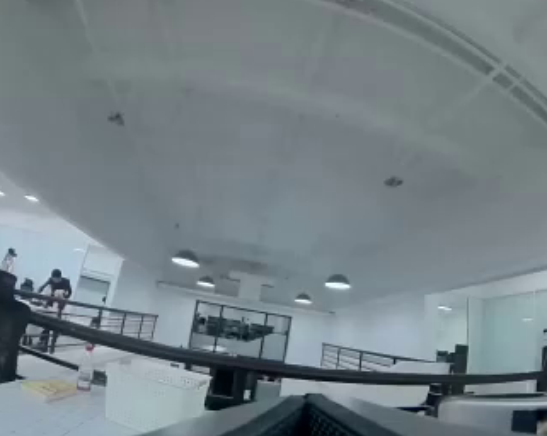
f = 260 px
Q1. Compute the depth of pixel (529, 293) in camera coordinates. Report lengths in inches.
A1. approximately 122.6 in

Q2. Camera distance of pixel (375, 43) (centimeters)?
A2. approximately 199.5 cm

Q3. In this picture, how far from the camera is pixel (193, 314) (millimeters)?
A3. approximately 7827 mm

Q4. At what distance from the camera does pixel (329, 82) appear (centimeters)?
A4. approximately 247.7 cm

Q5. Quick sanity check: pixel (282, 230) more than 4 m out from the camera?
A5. yes

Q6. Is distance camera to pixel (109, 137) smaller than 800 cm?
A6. yes

